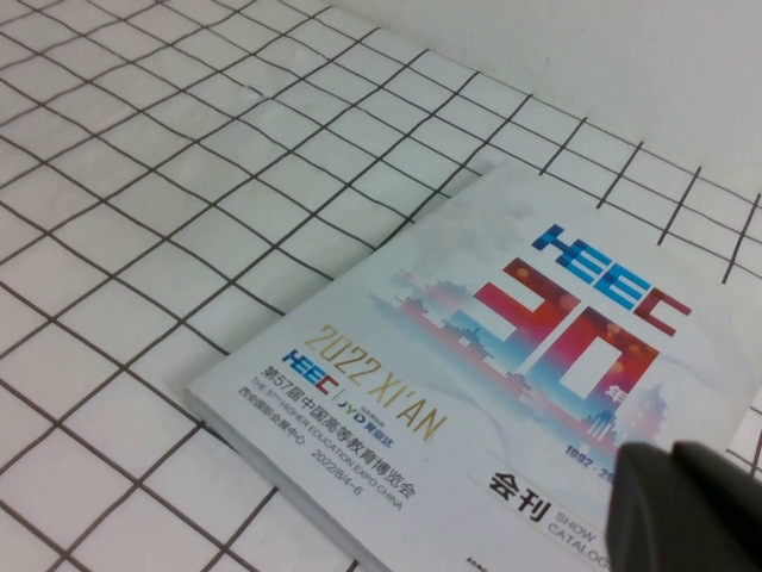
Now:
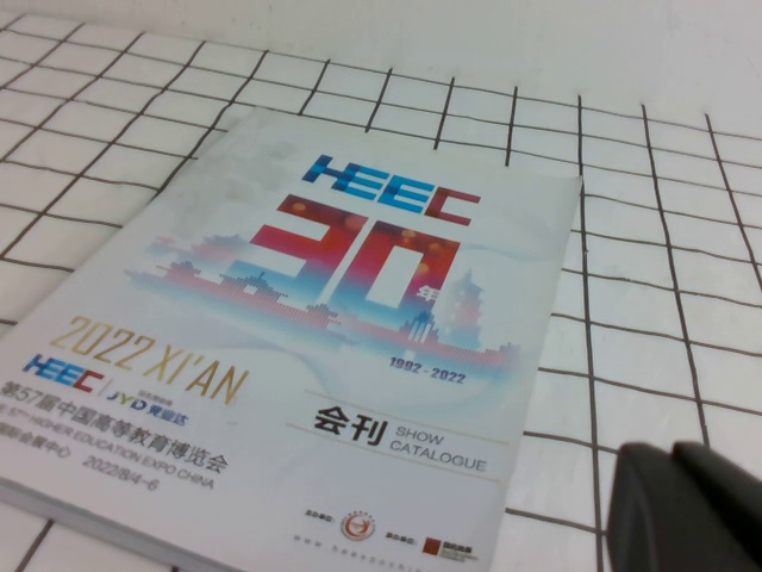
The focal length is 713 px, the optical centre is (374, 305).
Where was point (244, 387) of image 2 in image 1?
[441, 430]
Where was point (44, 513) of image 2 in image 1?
[274, 481]
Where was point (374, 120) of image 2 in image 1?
[610, 194]
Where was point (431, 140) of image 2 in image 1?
[659, 230]
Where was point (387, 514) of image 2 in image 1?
out of view
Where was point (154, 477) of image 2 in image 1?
[359, 484]
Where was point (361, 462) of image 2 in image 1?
[520, 534]
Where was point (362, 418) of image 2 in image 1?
[530, 493]
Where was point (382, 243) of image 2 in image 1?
[587, 331]
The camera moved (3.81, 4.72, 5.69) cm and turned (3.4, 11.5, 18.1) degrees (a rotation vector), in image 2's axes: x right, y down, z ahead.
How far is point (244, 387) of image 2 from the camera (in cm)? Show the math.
Match in image 1: (441, 430)
Lens distortion: small
With the camera's turn undone = (441, 430) rotated by (-3.4, -11.5, -18.1) degrees = (342, 468)
Parallax in x = 342 - 244 = 98 px
Pixels from centre = 342 - 374 = -32 px
Depth = (focal length * move right - pixels from centre * move ahead) / parallax = (713 * 3.81 - (-32) * 5.69) / 98 = (2716.53 - (-182.08)) / 98 = 2898.61 / 98 = 29.6 cm
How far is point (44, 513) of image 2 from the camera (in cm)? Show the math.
Match in image 1: (274, 481)
Lens distortion: small
With the camera's turn undone = (274, 481) rotated by (-3.4, -11.5, -18.1) degrees = (193, 582)
Parallax in x = 193 - 44 = 149 px
Pixels from centre = 193 - 374 = -181 px
Depth = (focal length * move right - pixels from centre * move ahead) / parallax = (713 * 3.81 - (-181) * 5.69) / 149 = (2716.53 - (-1029.89)) / 149 = 3746.42 / 149 = 25.1 cm
